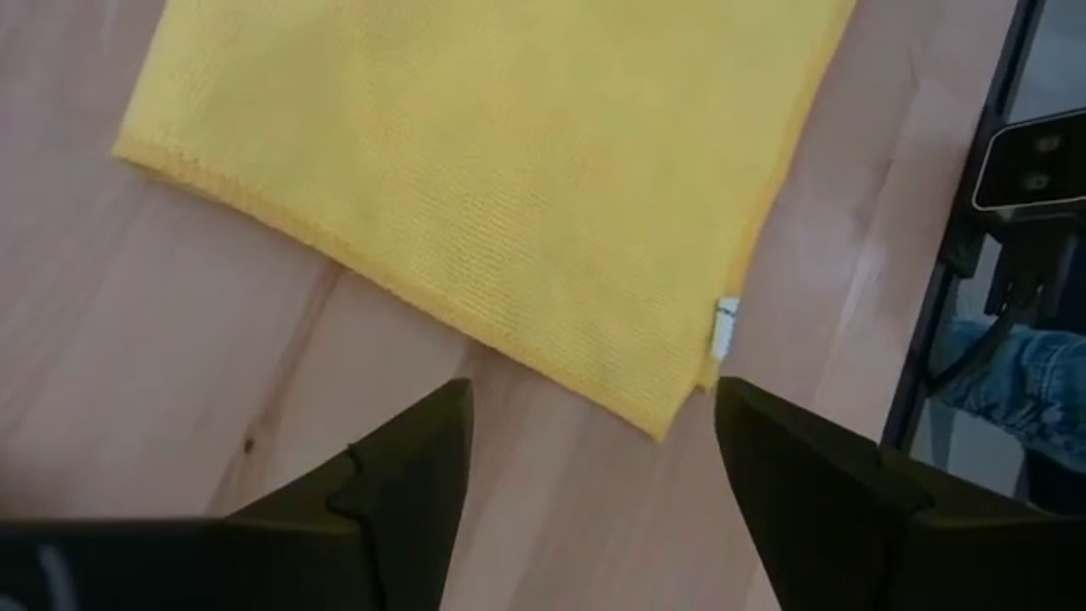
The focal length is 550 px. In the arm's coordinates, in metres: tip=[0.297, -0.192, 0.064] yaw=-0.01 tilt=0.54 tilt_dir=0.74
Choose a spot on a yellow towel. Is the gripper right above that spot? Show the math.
Yellow towel: at (521, 151)
Spot straight below the gripper: (493, 373)
Error right in the image ≈ 0.009 m
Error up in the image ≈ 0.070 m
Image right, in the arm's axes = (cos(yaw), sin(yaw)) = (cos(-0.01), sin(-0.01)) = (1.000, -0.010)
Image up, in the arm's axes = (-sin(yaw), cos(yaw)) = (0.010, 1.000)
Move = error right × image right + error up × image up = 0.009 × (1.000, -0.010) + 0.070 × (0.010, 1.000) = (0.010, 0.070) m
Goal = tip + move = (0.297, -0.192) + (0.010, 0.070) = (0.307, -0.122) m
Length of the move = √(0.010² + 0.070²) = 0.071 m
Lined up (within 0.02 m)? 0.071 ≥ 0.02, so no
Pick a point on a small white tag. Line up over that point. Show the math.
Small white tag: at (730, 304)
Spot straight below the gripper: (493, 373)
Error right in the image ≈ 0.089 m
Error up in the image ≈ 0.022 m
Image right, in the arm's axes = (cos(yaw), sin(yaw)) = (cos(-0.01), sin(-0.01)) = (1.000, -0.010)
Image up, in the arm's axes = (-sin(yaw), cos(yaw)) = (0.010, 1.000)
Move = error right × image right + error up × image up = 0.089 × (1.000, -0.010) + 0.022 × (0.010, 1.000) = (0.089, 0.021) m
Goal = tip + move = (0.297, -0.192) + (0.089, 0.021) = (0.386, -0.171) m
Length of the move = √(0.089² + 0.021²) = 0.091 m
Lined up already (within 0.02 m)? 0.091 ≥ 0.02, so no
